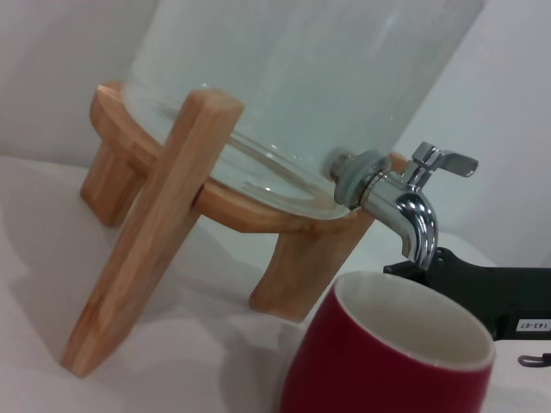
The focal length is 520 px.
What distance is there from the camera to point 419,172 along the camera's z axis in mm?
241

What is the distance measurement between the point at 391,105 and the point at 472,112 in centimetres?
47.1

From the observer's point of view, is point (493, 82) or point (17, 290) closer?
point (17, 290)

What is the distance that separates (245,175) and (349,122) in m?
0.056

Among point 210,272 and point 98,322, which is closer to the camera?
point 98,322

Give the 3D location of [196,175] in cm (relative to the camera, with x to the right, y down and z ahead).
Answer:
(-2.9, -1.3, 20.9)

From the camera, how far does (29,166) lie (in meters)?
0.373

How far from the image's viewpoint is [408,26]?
0.225 metres

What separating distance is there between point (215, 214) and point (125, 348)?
9.6cm

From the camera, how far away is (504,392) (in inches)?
17.55

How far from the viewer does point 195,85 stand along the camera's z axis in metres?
0.254

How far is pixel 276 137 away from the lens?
25.5 centimetres

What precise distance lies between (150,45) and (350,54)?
10.3 cm

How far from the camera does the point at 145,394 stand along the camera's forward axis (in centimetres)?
24.9

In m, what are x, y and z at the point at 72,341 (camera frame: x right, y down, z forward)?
(-0.086, 0.058, 0.231)

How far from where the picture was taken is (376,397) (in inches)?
8.55

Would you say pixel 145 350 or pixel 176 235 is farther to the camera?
pixel 145 350
